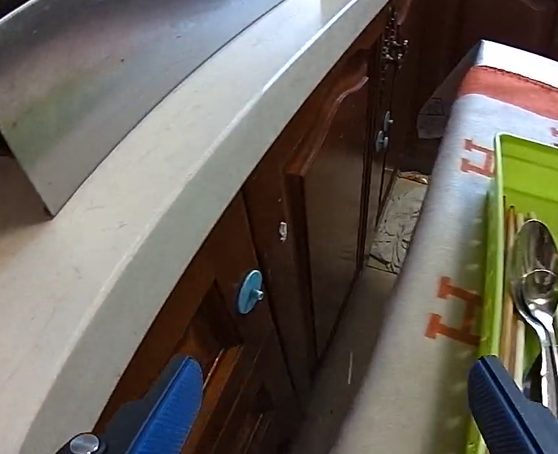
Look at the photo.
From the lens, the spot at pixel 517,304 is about 21 cm away.
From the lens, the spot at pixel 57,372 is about 12 cm away.
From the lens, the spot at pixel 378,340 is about 23 cm away.
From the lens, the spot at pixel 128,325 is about 16 cm away.
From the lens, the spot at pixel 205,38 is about 24 cm away.
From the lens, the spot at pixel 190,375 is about 11 cm away.
